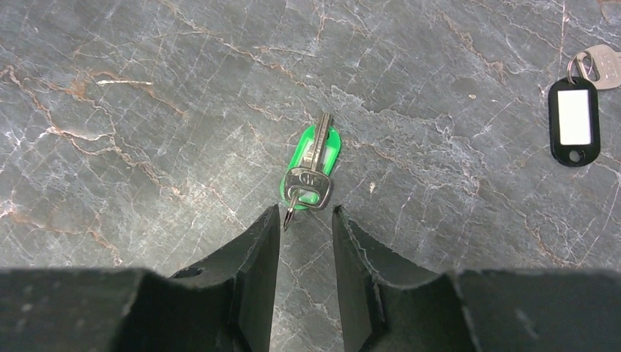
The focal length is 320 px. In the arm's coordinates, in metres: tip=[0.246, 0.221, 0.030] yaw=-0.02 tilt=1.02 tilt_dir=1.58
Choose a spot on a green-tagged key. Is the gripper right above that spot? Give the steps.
Green-tagged key: pixel (307, 182)
Where the gripper would land: (307, 213)
Offset right in the picture ~ 0.000 m
Offset up in the picture ~ 0.015 m
Picture right, in the arm's axes = (cos(yaw), sin(yaw)) = (cos(-0.02), sin(-0.02)) = (1.000, -0.020)
Picture up, in the arm's axes = (-sin(yaw), cos(yaw)) = (0.020, 1.000)
Move = offset right * picture right + offset up * picture up = 0.000 * (1.000, -0.020) + 0.015 * (0.020, 1.000) = (0.000, 0.015) m
Goal = tip + move = (0.246, 0.221) + (0.000, 0.015) = (0.246, 0.236) m
Distance to move = sqrt(0.000**2 + 0.015**2) = 0.015 m
Lined up (within 0.02 m)? 0.015 < 0.02, so yes
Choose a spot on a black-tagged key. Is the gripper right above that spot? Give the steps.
Black-tagged key: pixel (572, 97)
Where the gripper would land: (307, 213)
Offset right in the picture ~ 0.141 m
Offset up in the picture ~ 0.061 m
Picture right, in the arm's axes = (cos(yaw), sin(yaw)) = (cos(-0.02), sin(-0.02)) = (1.000, -0.020)
Picture up, in the arm's axes = (-sin(yaw), cos(yaw)) = (0.020, 1.000)
Move = offset right * picture right + offset up * picture up = 0.141 * (1.000, -0.020) + 0.061 * (0.020, 1.000) = (0.142, 0.058) m
Goal = tip + move = (0.246, 0.221) + (0.142, 0.058) = (0.388, 0.279) m
Distance to move = sqrt(0.142**2 + 0.058**2) = 0.153 m
Lined up (within 0.02 m)? 0.153 >= 0.02, so no
